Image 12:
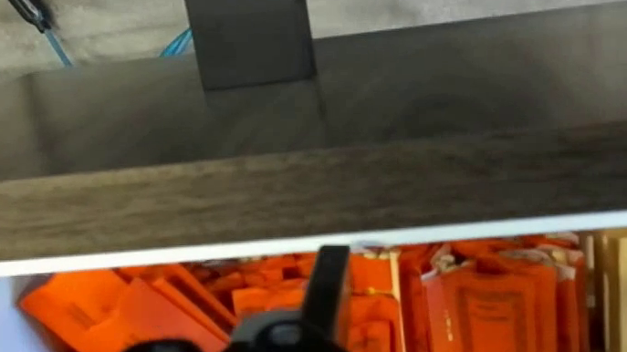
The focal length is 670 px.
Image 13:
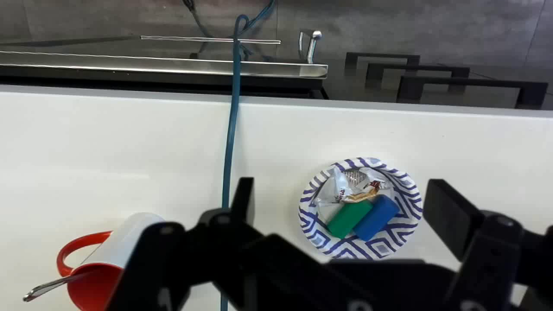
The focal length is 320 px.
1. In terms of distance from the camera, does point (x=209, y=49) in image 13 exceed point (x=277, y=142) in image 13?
yes
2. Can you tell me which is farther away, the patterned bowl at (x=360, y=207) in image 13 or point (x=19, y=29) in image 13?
point (x=19, y=29) in image 13
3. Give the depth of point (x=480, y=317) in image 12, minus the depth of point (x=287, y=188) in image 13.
-20.6 cm
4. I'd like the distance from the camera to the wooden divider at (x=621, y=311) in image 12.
around 19.7 cm
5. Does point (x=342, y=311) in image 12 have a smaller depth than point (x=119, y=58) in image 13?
yes
